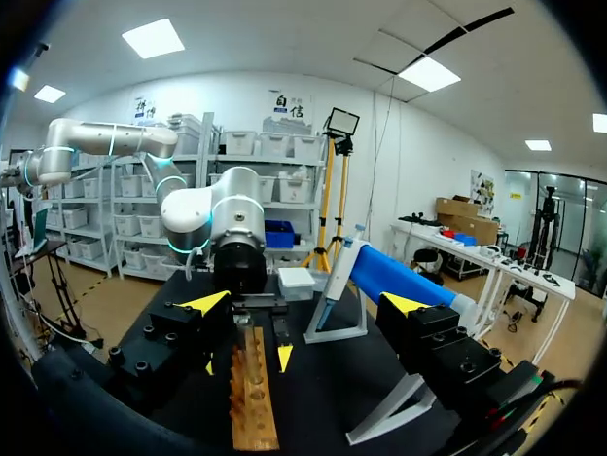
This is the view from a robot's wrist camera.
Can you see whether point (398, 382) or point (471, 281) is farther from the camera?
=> Point (471, 281).
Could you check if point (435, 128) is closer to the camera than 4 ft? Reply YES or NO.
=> NO.
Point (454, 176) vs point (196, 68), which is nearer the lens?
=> Point (196, 68).
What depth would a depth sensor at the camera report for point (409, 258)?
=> 9.2 ft.
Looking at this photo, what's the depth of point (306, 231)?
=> 8.3 ft.
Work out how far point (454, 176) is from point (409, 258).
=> 5.9 ft.
